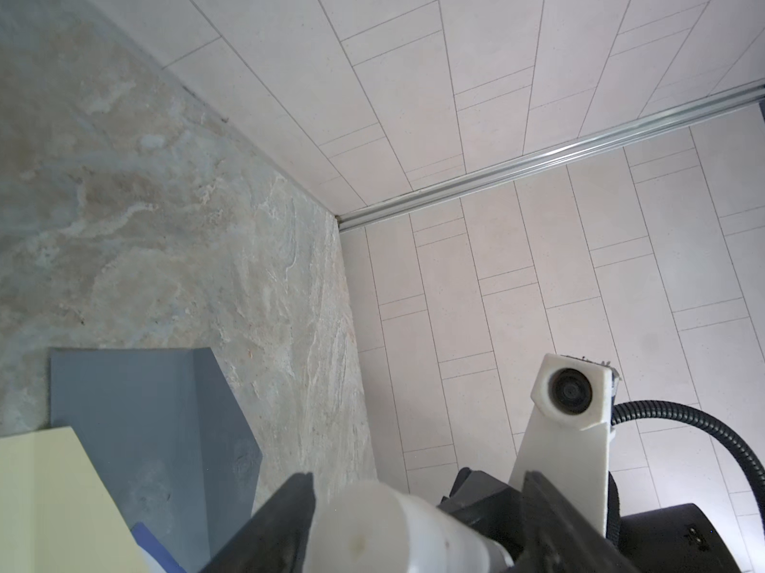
Which way, and how far, should the hand shift sideways to be centered on the white glue stick located at (372, 526)?
Estimate: 0.008m to the left.

What's the z-distance of the white glue stick located at (372, 526) from the camera?
That's 0.063m.

